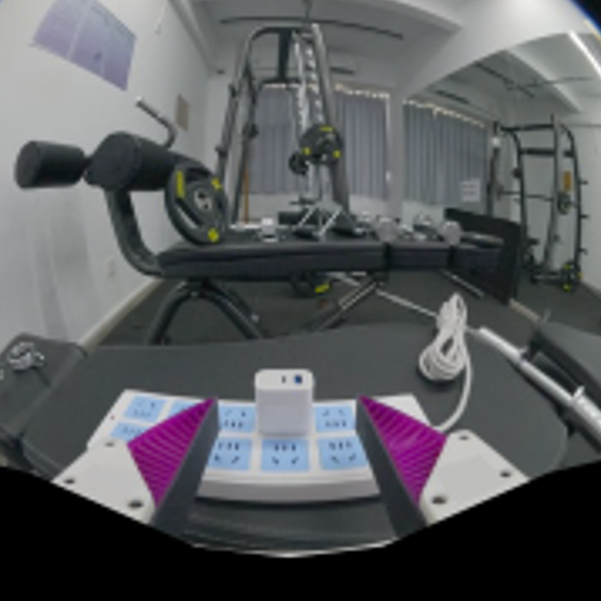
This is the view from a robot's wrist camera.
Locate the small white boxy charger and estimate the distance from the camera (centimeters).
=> column 280, row 387, 21.2cm
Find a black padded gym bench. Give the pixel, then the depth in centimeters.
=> column 199, row 236, 76.3cm
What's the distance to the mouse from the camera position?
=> Mouse not found
